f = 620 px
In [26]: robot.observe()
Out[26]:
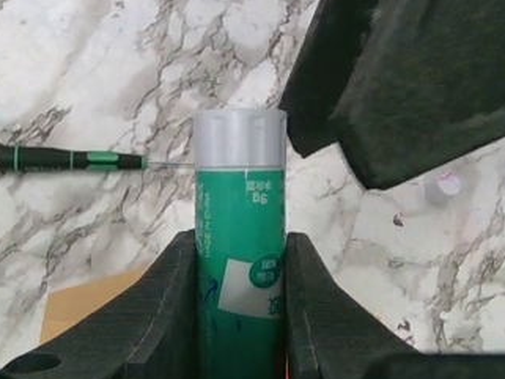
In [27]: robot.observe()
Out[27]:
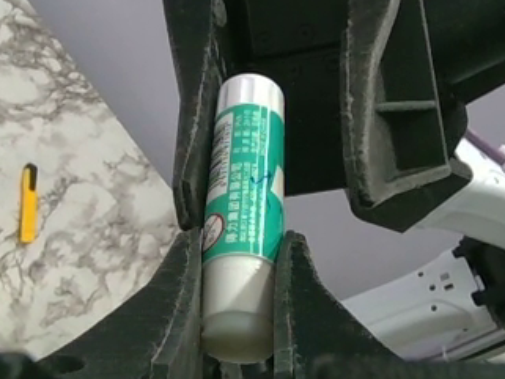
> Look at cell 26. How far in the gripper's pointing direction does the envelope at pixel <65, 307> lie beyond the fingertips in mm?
100 mm
